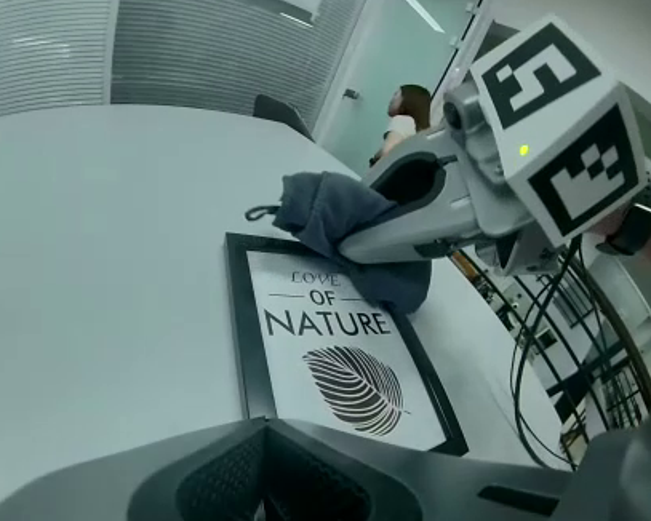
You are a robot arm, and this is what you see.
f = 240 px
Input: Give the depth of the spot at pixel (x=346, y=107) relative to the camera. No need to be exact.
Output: I'd say 241 cm.
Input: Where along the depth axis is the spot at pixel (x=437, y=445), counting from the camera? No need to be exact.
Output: The camera is 14 cm from the spot at pixel (x=437, y=445).
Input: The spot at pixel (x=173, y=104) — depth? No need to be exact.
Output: It's about 89 cm away.
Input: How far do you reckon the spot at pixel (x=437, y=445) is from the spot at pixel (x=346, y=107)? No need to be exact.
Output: I get 283 cm.
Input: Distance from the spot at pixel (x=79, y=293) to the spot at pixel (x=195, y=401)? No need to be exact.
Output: roughly 11 cm
